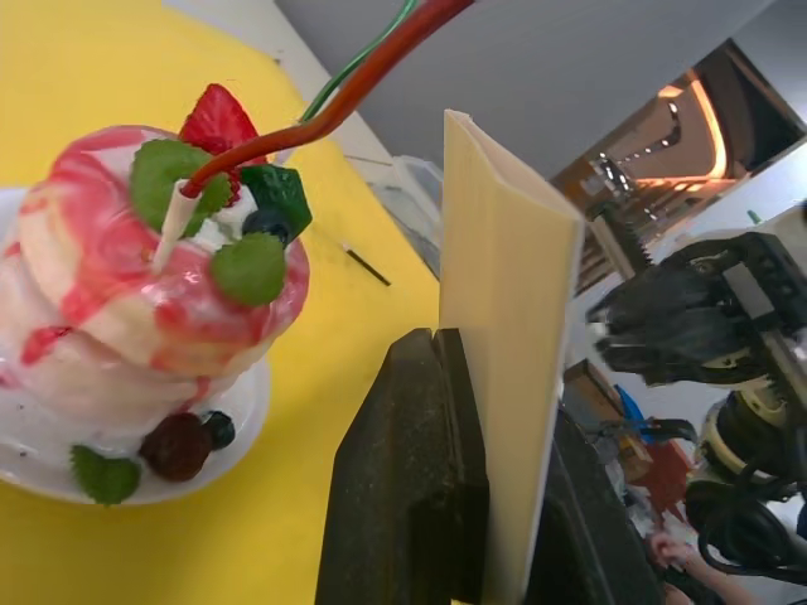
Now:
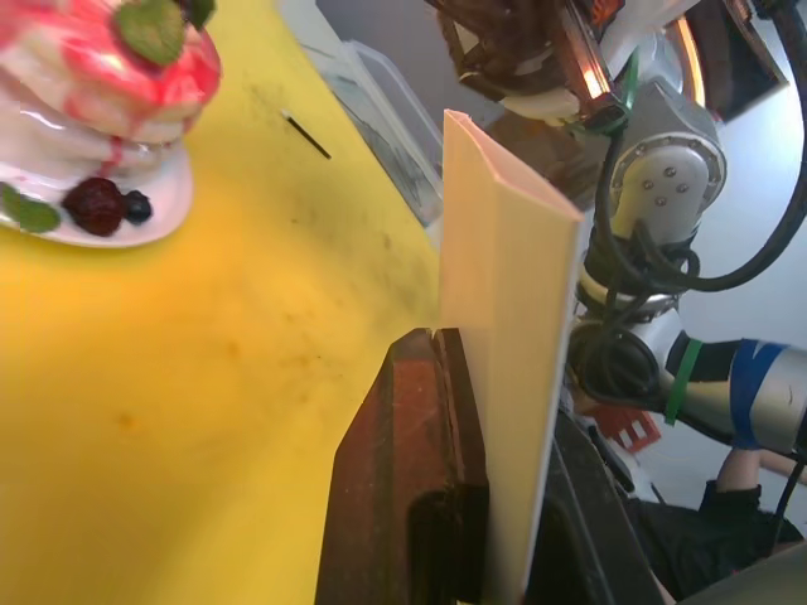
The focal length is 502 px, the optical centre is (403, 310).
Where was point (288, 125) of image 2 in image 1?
[348, 258]
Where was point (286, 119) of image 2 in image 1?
[346, 252]
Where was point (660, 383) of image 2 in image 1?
[792, 550]
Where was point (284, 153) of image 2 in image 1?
[347, 293]
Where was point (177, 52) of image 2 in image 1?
[278, 289]
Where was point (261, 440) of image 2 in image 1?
out of view
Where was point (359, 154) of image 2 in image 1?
[415, 270]
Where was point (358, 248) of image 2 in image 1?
hidden
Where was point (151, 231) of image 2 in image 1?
[233, 452]
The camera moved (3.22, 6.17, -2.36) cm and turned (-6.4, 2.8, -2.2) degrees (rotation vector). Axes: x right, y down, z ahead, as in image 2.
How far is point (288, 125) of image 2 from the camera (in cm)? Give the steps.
Same point in image 1: (348, 258)
Lens distortion: small
Without the rotation = (348, 258) rotated by (6.4, -2.8, 2.2) degrees = (325, 197)
Parallax in y = 197 - 125 = 72 px
Pixels from centre = 197 - 310 = -113 px
Depth = (focal length × move down - pixels from centre × move ahead) / parallax = (502 × 6.17 - (-113) × (-2.36)) / 72 = (3097.34 - 266.68) / 72 = 2830.66 / 72 = 39.3 cm
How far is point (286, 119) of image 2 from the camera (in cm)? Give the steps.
Same point in image 1: (346, 252)
Lens distortion: small
Without the rotation = (346, 252) rotated by (6.4, -2.8, 2.2) degrees = (323, 191)
Parallax in y = 191 - 119 = 72 px
Pixels from centre = 191 - 310 = -119 px
Depth = (focal length × move down - pixels from centre × move ahead) / parallax = (502 × 6.17 - (-119) × (-2.36)) / 72 = (3097.34 - 280.84) / 72 = 2816.5 / 72 = 39.1 cm
